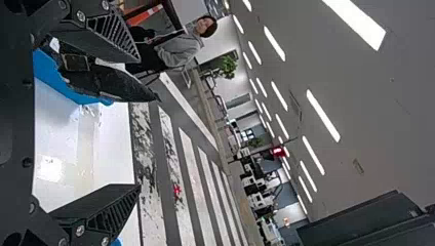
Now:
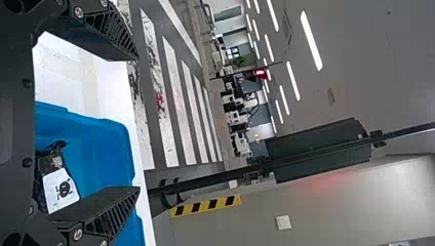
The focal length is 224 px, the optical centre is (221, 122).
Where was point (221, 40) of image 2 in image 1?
[234, 124]
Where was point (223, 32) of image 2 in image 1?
[235, 117]
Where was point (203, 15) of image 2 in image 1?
[216, 104]
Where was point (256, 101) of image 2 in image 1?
[279, 180]
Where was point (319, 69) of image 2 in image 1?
[337, 140]
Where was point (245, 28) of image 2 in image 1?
[256, 111]
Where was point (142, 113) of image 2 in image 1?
[158, 207]
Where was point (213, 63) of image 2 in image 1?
[230, 146]
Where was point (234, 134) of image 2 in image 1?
[260, 220]
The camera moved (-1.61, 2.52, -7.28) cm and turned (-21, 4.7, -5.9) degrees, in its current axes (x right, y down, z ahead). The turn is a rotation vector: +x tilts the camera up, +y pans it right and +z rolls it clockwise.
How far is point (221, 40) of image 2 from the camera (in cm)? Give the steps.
Same point in image 1: (234, 124)
Lens distortion: small
Without the rotation = (234, 124) rotated by (21, -4.7, 5.9) degrees = (220, 39)
Shift in x = 220 - 221 = -1 px, too small to triangulate
Depth by eye ≈ 783.6 cm
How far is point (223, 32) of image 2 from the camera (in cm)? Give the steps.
Same point in image 1: (235, 117)
Lens distortion: small
Without the rotation = (235, 117) rotated by (21, -4.7, 5.9) degrees = (222, 31)
Shift in x = 222 - 223 = -1 px, too small to triangulate
Depth by eye ≈ 788.3 cm
